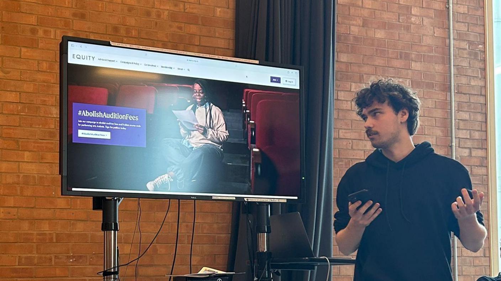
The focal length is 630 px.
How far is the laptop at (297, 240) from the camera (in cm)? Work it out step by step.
Edges: (271, 256), (355, 259)
Physical size ~ 37.1 cm
Apparent size = sqrt((355 - 271)**2 + (259 - 256)**2) = 84 px
Distance = focal length * physical size / apparent size = 630 * 37.1 / 84 = 278.2 cm
